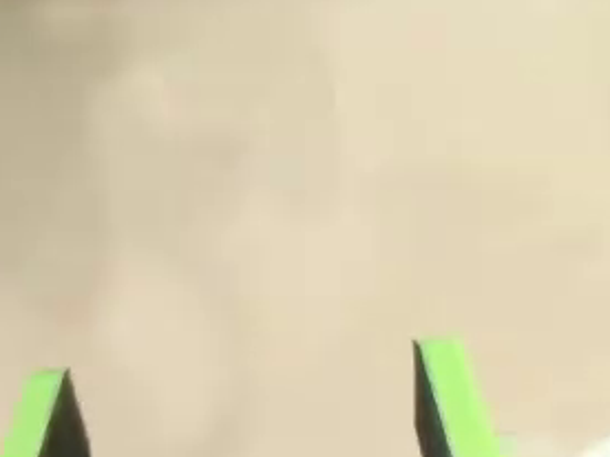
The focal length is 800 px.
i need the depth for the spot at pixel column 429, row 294 41.9 cm.
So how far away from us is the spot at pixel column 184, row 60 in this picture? 35.5 cm.
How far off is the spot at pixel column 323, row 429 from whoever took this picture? 41.9 cm.
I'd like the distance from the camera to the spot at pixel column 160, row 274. 37.4 cm.
